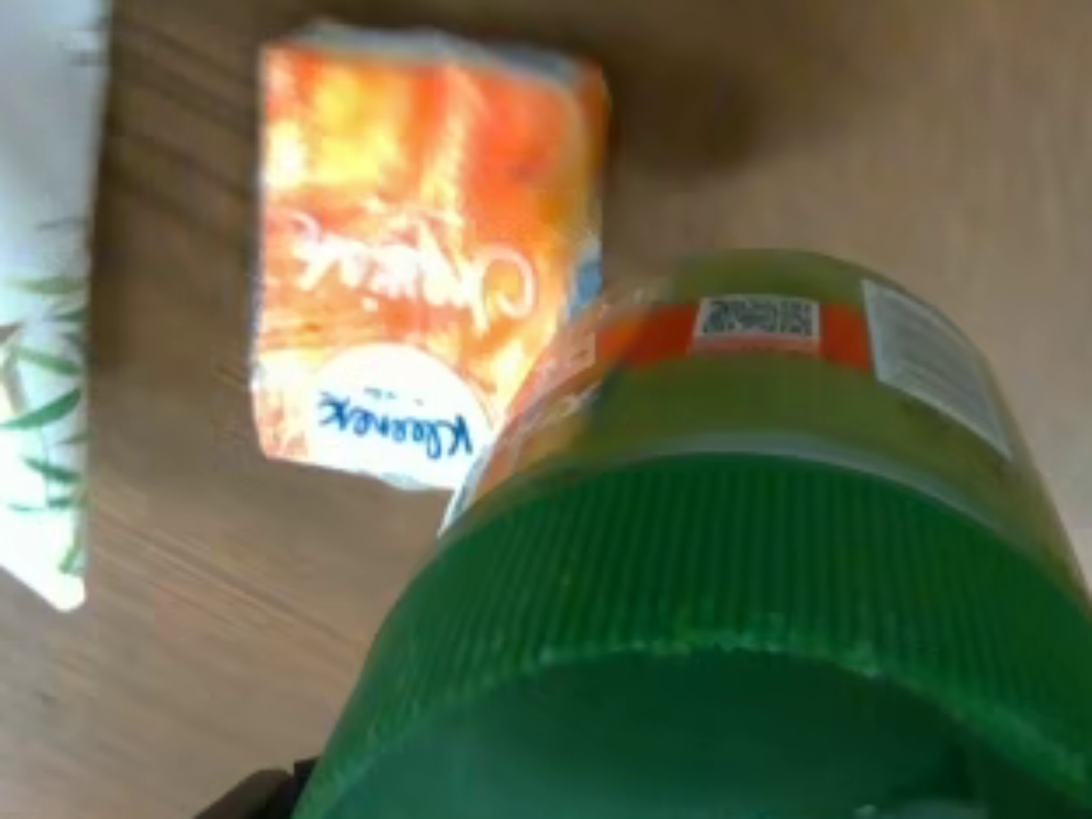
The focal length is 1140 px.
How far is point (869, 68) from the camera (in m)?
0.198
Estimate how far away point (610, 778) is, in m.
0.077
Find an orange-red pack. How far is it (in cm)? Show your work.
Pixel: (428, 131)
Endpoints: (416, 485), (436, 37)
Apparent size = √((436 - 416)² + (485 - 37)²) = 448 px
True size ≈ 7.8 cm
Distance from the camera = focal length × true size / apparent size = 1140 × 7.8 / 448 = 19.8 cm
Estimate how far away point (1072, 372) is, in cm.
21.3
